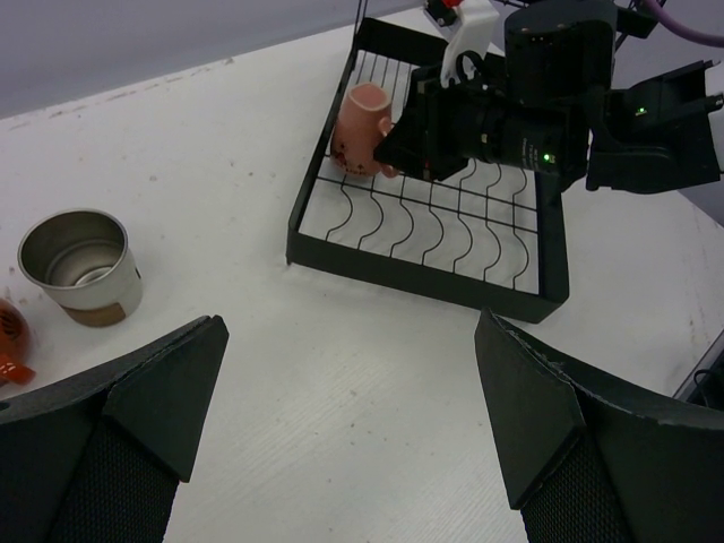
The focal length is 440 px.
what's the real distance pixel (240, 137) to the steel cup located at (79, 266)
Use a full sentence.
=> The direct distance between pixel (240, 137) and the steel cup located at (79, 266) works out to 9.7 inches.
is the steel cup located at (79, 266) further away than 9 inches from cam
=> Yes.
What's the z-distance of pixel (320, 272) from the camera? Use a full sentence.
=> The camera is separated from pixel (320, 272) by 18.6 inches.
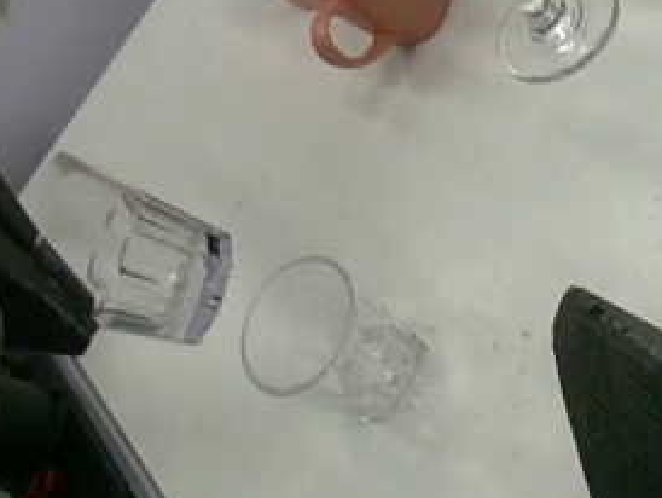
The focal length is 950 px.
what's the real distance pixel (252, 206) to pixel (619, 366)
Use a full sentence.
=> The direct distance between pixel (252, 206) and pixel (619, 366) works out to 18.5 inches.
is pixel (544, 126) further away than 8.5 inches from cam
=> Yes.
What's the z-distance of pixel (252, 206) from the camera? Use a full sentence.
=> The camera is separated from pixel (252, 206) by 22.9 inches.
